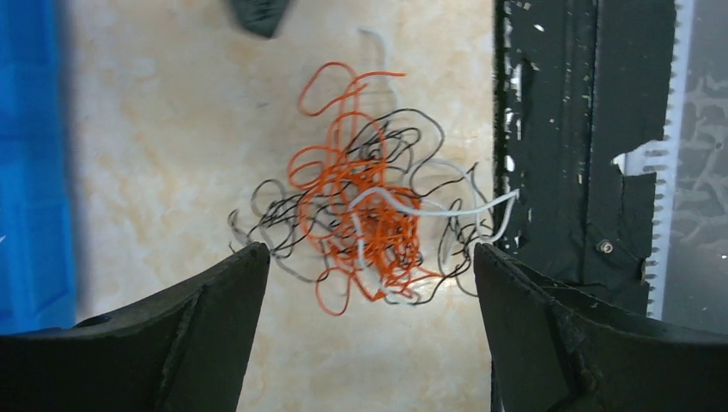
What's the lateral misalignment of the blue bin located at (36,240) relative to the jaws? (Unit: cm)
The sideways correction needed to align the end effector with the blue bin located at (36,240) is 21.2 centimeters to the left.
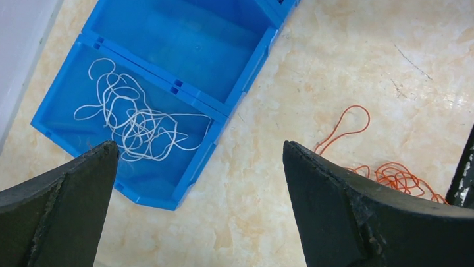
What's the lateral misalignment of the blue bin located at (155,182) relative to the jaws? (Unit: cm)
The sideways correction needed to align the end effector with the blue bin located at (155,182) is 6.7 centimeters to the left.
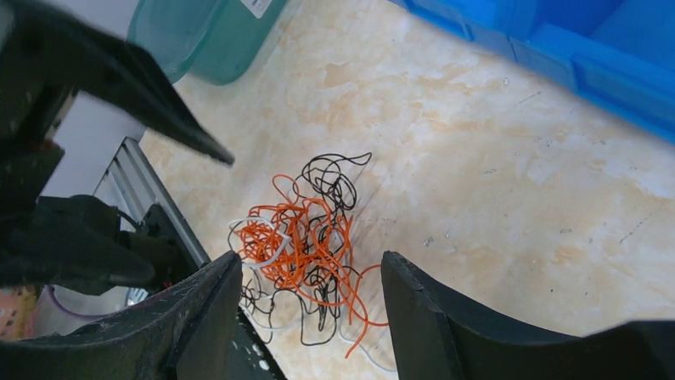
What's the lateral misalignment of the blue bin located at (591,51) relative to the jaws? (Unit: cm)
The sideways correction needed to align the end effector with the blue bin located at (591,51) is 14.1 centimeters to the right.
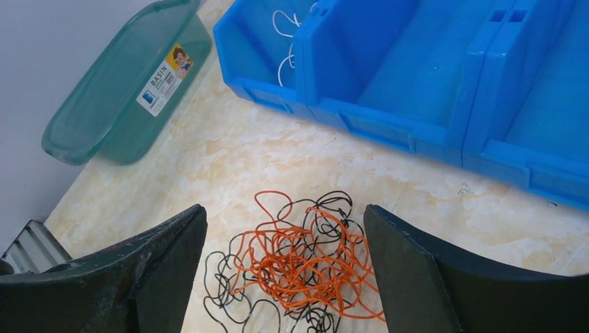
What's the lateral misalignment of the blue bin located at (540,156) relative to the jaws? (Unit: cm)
The sideways correction needed to align the end effector with the blue bin located at (540,156) is 16.1 centimeters to the right.
